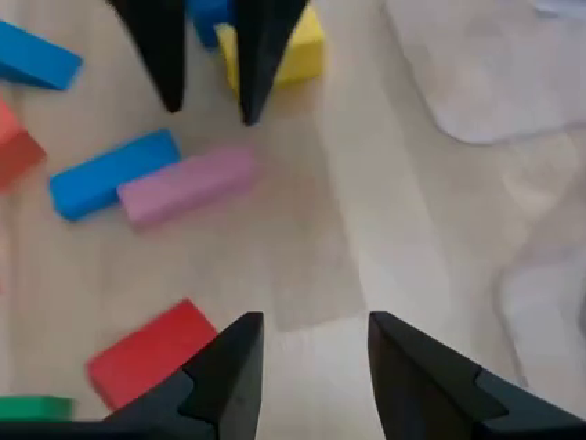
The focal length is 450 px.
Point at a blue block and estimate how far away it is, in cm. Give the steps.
Position in the image: (84, 186)
Edges: (54, 203), (177, 148)
Size in the image = √((177 - 54)² + (203 - 148)²) = 135 px
Physical size ≈ 7.4 cm
Distance = focal length × physical size / size in the image = 450 × 7.4 / 135 = 24.7 cm
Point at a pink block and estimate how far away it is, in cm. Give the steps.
Position in the image: (217, 173)
Edges: (126, 209), (254, 157)
Size in the image = √((254 - 126)² + (209 - 157)²) = 138 px
Physical size ≈ 7.6 cm
Distance = focal length × physical size / size in the image = 450 × 7.6 / 138 = 24.8 cm
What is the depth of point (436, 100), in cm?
27.4
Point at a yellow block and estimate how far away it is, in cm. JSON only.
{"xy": [303, 57], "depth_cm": 27.1}
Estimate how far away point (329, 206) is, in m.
0.252
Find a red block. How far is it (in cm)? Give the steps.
Position in the image: (130, 367)
Edges: (95, 390), (206, 319)
Size in the image = √((206 - 95)² + (390 - 319)²) = 132 px
Physical size ≈ 6.0 cm
Distance = focal length × physical size / size in the image = 450 × 6.0 / 132 = 20.5 cm
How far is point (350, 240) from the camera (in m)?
0.243
